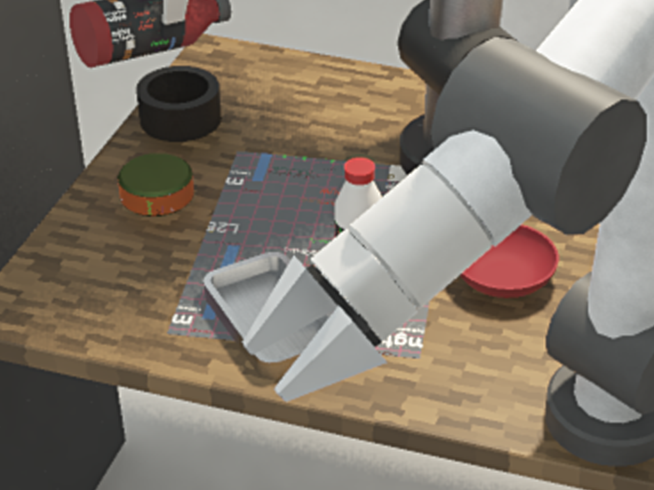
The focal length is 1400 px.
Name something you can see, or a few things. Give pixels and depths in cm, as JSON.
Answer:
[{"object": "bowl", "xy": [514, 265], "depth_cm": 154.1}, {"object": "can", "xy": [155, 185], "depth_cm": 161.4}, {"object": "bottle", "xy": [139, 25], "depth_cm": 135.3}]

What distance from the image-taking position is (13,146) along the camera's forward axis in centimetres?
196.6

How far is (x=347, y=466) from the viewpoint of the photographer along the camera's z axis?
2.510 metres

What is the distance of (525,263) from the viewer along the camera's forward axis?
1.542 m

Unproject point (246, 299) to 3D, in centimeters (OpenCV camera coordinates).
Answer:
(-8.6, 5.8, 150.5)

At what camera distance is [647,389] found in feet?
4.106

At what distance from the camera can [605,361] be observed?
4.105ft

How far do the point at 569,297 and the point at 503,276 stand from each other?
249 mm

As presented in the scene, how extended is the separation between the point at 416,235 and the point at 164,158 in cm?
82.2

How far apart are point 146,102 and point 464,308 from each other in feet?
1.631

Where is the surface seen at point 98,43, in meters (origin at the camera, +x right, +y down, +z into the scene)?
(-0.213, -0.189, 1.336)

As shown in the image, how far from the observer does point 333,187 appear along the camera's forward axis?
166.6cm

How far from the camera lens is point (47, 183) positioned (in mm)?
2083

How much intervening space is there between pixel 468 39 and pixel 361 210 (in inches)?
9.98

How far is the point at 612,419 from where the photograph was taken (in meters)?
1.306
